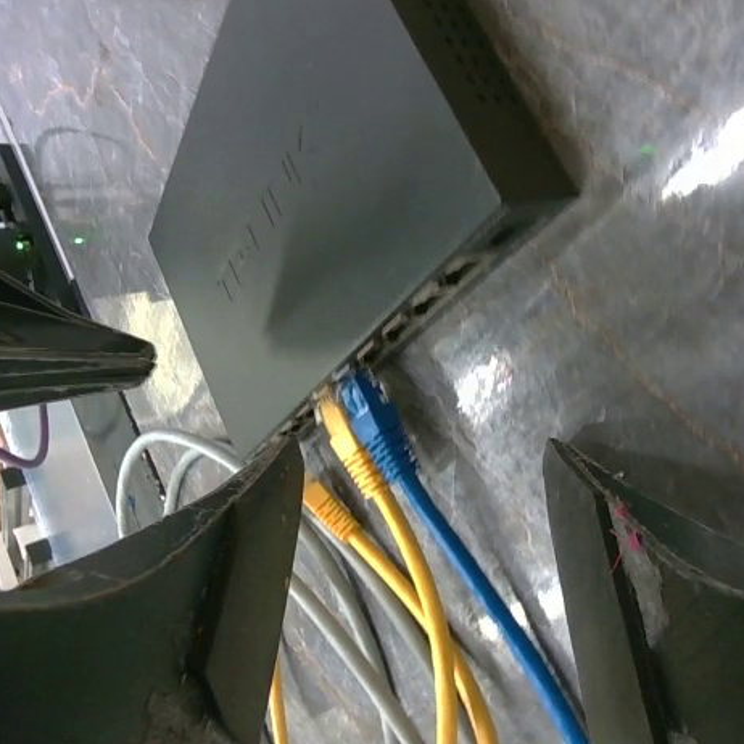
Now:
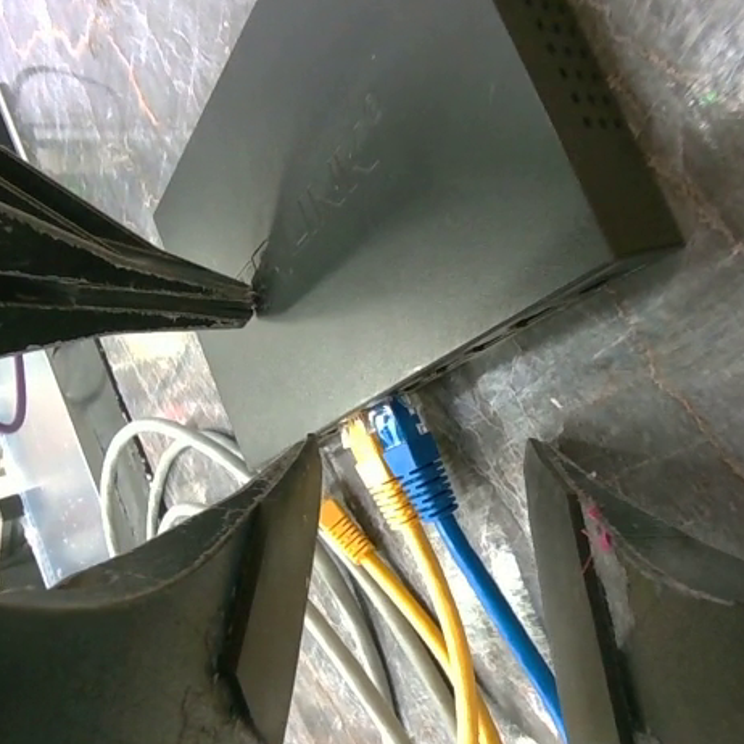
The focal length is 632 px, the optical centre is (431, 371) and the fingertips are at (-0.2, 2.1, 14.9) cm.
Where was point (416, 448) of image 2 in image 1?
[378, 414]
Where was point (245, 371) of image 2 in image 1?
[226, 359]
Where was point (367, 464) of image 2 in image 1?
[340, 437]
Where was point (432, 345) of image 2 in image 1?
[377, 310]
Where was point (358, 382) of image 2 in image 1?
[322, 354]
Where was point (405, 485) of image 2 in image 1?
[371, 451]
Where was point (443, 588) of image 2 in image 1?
[414, 548]
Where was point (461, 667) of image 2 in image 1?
[434, 622]
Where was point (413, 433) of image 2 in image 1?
[375, 402]
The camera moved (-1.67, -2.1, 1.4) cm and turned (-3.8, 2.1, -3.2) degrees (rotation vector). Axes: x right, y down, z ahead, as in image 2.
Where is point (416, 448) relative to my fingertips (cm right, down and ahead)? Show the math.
Same point in image 1: (378, 414)
Lens distortion: small
Without the rotation = (378, 414) rotated by (3.8, -2.1, 3.2) degrees = (354, 368)
Disparity in y = 368 − 448 = -80 px
Pixels from centre = 368 − 371 = -3 px
Depth = (focal length × move down − pixels from centre × move ahead) ÷ disparity = (632 × (-2.1) − (-3) × 1.4) ÷ (-80) = (-1327.2 − (-4.2)) ÷ (-80) = -1323 ÷ (-80) = 16.5 cm
Right of the camera = (x − centre x) × depth ÷ focal length = (416 − 431) × 16.5 ÷ 632 = -0.4 cm
Down from the camera = (y − centre y) × depth ÷ focal length = (448 − 371) × 16.5 ÷ 632 = 2.0 cm
From the fingertips = (right, down, depth) − fingertips = (-0.4, 2.0, 16.5) − (-0.2, 2.1, 14.9) = (-0.2, -0.1, 1.6) cm
Between the fingers? maybe
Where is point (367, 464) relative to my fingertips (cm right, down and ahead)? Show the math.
Same point in image 1: (340, 437)
Lens distortion: small
Without the rotation = (340, 437) rotated by (3.8, -2.1, 3.2) degrees = (314, 389)
Disparity in y = 389 − 464 = -75 px
Pixels from centre = 389 − 371 = 18 px
Depth = (focal length × move down − pixels from centre × move ahead) ÷ disparity = (632 × (-2.1) − 18 × 1.4) ÷ (-75) = (-1327.2 − 25.2) ÷ (-75) = -1352.4 ÷ (-75) = 18.0 cm
Right of the camera = (x − centre x) × depth ÷ focal length = (367 − 431) × 18.0 ÷ 632 = -1.8 cm
Down from the camera = (y − centre y) × depth ÷ focal length = (464 − 371) × 18.0 ÷ 632 = 2.6 cm
From the fingertips = (right, down, depth) − fingertips = (-1.8, 2.6, 18.0) − (-0.2, 2.1, 14.9) = (-1.6, 0.5, 3.1) cm
Between the fingers? no
